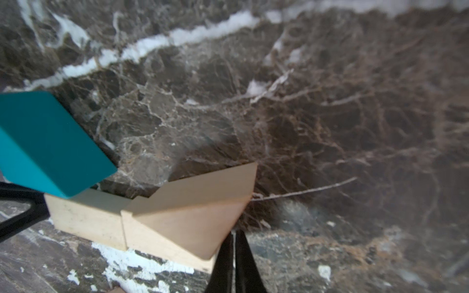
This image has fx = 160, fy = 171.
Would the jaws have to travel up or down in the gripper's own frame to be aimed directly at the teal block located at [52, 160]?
Up
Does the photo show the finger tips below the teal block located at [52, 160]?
Yes
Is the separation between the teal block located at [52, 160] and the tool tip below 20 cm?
Yes
